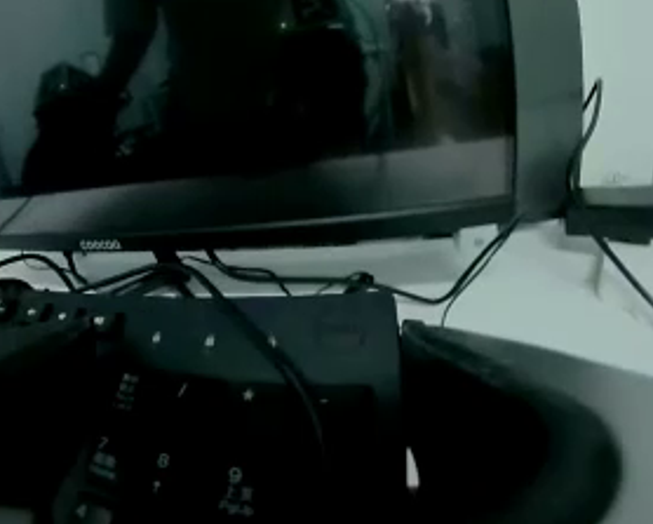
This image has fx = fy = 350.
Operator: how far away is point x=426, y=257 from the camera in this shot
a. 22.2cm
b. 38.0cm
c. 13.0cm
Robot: b
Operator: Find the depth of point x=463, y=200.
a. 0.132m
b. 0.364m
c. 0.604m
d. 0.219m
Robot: d
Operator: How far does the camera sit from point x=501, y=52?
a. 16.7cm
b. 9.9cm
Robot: a
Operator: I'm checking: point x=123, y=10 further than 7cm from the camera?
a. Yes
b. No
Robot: a
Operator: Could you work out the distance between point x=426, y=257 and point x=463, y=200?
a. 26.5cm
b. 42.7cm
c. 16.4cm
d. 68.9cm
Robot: c
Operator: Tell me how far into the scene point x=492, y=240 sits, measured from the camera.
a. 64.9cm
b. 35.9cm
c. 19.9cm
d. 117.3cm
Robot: b
